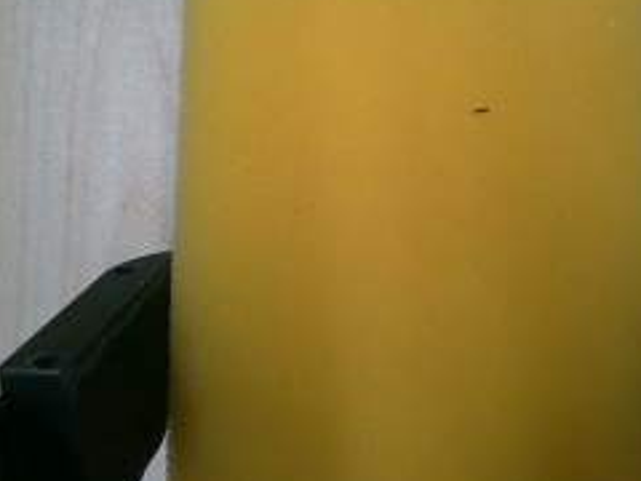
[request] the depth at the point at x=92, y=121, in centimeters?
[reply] approx. 11.9 cm
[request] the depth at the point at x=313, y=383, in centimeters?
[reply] approx. 7.5 cm
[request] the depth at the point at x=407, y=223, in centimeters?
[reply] approx. 7.6 cm
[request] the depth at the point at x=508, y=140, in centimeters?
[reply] approx. 7.6 cm
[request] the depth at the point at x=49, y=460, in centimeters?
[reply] approx. 6.6 cm
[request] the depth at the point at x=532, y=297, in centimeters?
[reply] approx. 7.5 cm
